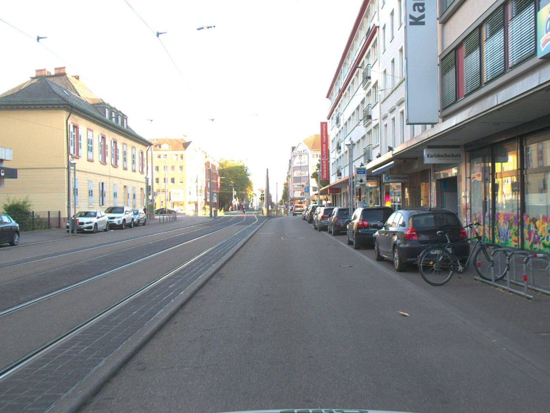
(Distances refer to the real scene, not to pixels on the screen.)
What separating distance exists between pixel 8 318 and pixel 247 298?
141 inches

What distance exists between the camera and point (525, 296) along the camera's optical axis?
9111mm

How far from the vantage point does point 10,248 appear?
25.2 m

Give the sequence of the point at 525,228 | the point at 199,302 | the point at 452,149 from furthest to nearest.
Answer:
the point at 452,149 > the point at 525,228 > the point at 199,302

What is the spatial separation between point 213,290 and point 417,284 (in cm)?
404

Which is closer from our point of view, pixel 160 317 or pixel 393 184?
pixel 160 317

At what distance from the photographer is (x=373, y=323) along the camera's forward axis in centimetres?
747

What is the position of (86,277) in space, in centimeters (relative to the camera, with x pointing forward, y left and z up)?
(1208, 405, -145)

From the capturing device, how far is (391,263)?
15.1 m

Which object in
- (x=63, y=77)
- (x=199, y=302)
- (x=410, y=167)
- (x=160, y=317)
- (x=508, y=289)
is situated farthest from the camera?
(x=63, y=77)

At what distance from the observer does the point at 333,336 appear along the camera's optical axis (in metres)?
6.66

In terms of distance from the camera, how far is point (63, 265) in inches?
583

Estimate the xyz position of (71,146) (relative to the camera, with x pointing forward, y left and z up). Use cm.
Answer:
(4375, 1582, 444)

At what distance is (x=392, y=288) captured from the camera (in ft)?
34.9

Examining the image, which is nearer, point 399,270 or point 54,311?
point 54,311

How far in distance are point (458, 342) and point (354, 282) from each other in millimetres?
5172

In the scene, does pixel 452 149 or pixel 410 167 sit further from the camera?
pixel 410 167

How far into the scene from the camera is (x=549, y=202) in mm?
13826

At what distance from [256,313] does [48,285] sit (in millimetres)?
4952

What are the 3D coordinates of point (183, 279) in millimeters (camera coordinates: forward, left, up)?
(11323, 1851, -1411)

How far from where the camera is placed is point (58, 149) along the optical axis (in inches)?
1683

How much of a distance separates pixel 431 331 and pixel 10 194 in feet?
138

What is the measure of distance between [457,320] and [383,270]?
6.07m
